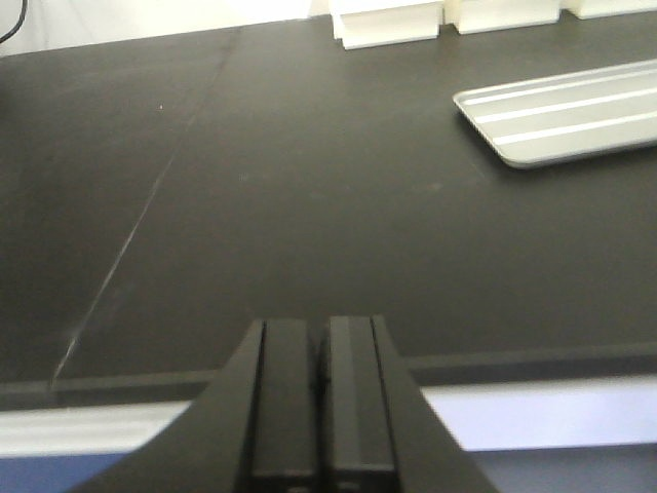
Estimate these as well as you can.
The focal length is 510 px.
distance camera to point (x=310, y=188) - 415 millimetres
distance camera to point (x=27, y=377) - 300 millimetres
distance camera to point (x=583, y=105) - 470 millimetres
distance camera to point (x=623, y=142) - 402 millimetres
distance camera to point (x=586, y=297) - 292 millimetres
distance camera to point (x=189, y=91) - 653 millimetres
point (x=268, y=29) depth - 871 millimetres
